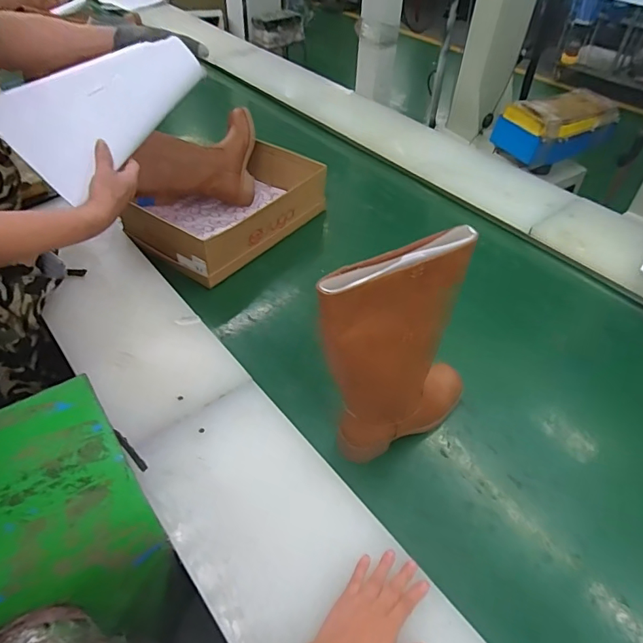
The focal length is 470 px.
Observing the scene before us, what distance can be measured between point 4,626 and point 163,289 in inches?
25.10

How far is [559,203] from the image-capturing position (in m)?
1.317

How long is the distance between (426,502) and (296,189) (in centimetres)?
79.3

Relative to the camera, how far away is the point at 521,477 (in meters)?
0.782

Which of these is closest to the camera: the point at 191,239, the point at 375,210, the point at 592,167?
the point at 191,239

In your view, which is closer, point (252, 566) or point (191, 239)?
point (252, 566)

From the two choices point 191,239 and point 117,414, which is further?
point 191,239

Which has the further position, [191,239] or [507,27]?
[507,27]

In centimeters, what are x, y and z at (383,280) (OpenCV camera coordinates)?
(6.8, -4.5, 51.4)

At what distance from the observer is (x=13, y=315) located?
32.10 inches

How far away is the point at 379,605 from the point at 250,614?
16.2cm

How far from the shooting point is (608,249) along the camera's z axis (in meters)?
1.144

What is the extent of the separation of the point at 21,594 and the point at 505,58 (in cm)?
180.9

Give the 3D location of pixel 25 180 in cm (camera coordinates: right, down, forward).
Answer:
(-69.2, -32.8, 107.9)

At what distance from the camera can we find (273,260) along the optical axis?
117.8 centimetres

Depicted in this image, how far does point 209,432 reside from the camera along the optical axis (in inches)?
29.27

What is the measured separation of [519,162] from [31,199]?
4.548ft

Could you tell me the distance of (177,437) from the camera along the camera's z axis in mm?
726

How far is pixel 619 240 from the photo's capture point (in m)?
1.164

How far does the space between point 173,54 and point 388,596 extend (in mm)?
897

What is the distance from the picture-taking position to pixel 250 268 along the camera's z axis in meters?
1.139

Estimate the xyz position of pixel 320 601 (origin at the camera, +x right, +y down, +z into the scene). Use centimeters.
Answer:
(-0.2, 36.1, 59.1)

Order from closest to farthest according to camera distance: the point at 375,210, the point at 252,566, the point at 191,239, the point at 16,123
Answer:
the point at 252,566
the point at 16,123
the point at 191,239
the point at 375,210
